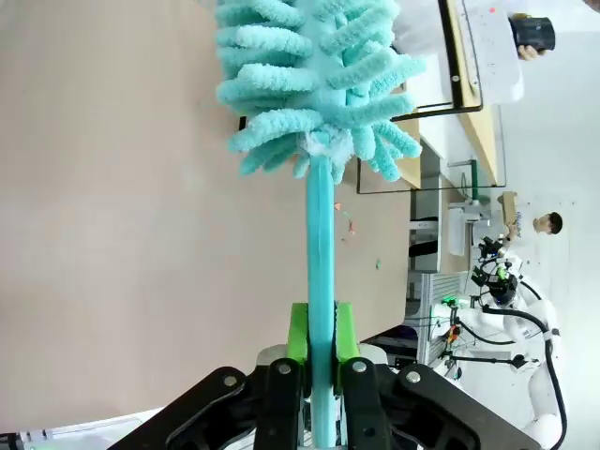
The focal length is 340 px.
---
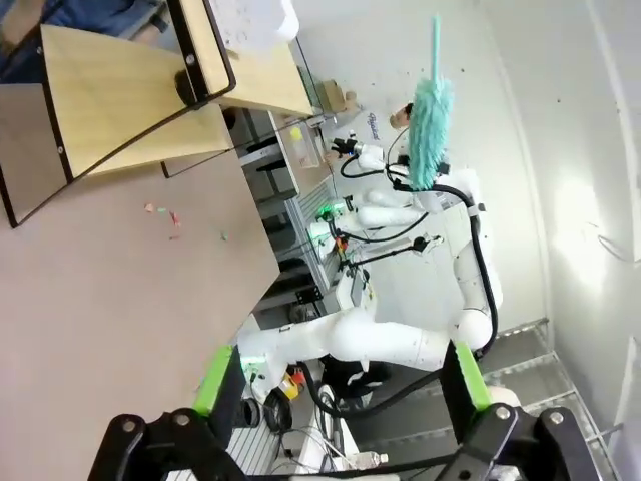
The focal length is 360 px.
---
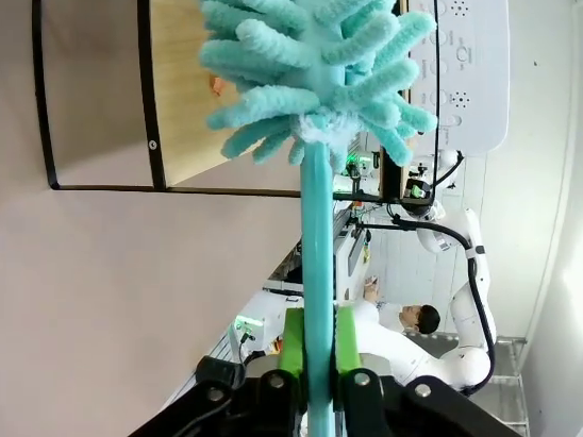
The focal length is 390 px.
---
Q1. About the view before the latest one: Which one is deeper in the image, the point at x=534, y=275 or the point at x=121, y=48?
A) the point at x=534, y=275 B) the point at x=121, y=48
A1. A)

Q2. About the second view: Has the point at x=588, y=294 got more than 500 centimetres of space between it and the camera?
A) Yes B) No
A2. B)

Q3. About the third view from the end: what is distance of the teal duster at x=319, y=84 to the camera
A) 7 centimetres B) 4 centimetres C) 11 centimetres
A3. C)

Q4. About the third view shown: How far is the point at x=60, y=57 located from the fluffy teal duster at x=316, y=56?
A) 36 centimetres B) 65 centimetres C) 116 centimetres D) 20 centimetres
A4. A)

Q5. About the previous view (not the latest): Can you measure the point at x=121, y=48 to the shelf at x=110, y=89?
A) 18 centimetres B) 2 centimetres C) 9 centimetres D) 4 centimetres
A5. C)

